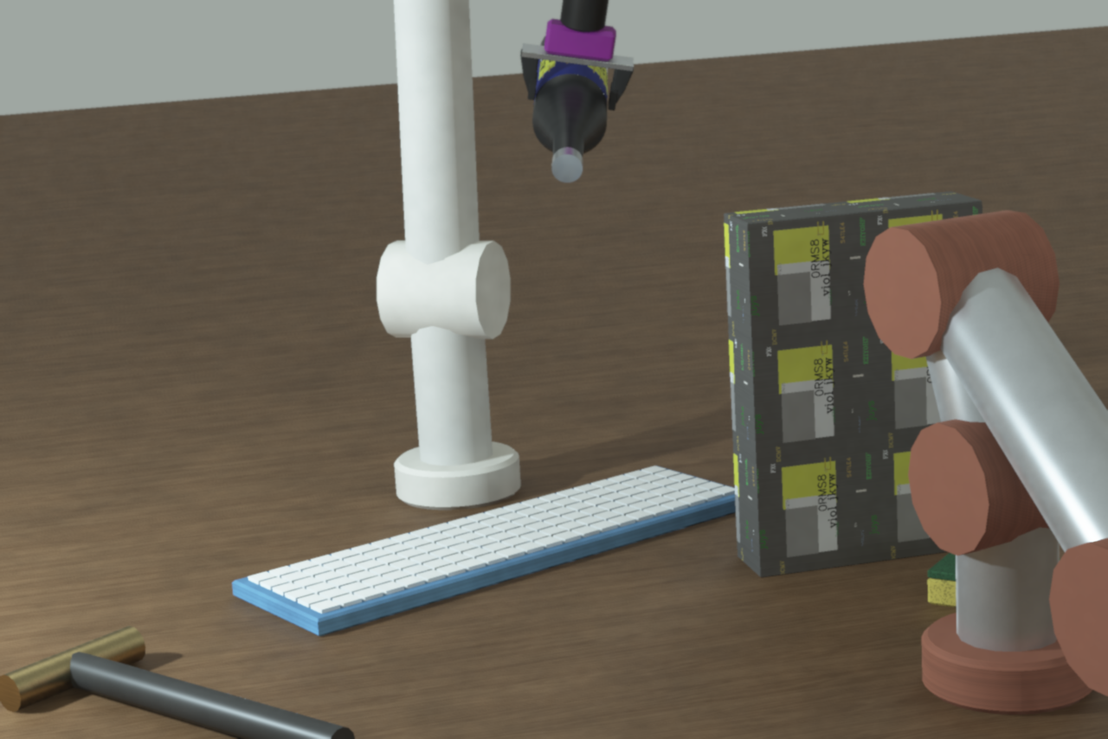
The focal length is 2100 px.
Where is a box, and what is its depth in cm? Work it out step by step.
Pixel: (822, 388)
Endpoints: (852, 201), (867, 562)
Apparent size = √((867 - 852)² + (562 - 201)²) = 361 px
True size ≈ 28.2 cm
Distance from the camera = focal length · true size / apparent size = 2100 · 28.2 / 361 = 164.0 cm
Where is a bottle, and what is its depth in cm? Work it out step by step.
Pixel: (570, 112)
Endpoints: (533, 118), (606, 126)
Apparent size = √((606 - 533)² + (126 - 118)²) = 73 px
True size ≈ 7.4 cm
Distance from the camera = focal length · true size / apparent size = 2100 · 7.4 / 73 = 212.9 cm
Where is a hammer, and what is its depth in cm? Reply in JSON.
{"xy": [154, 691], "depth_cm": 140.5}
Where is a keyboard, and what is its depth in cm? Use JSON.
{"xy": [483, 549], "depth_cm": 167.3}
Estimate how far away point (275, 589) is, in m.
1.61
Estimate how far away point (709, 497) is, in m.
1.78
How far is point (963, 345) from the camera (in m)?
1.30
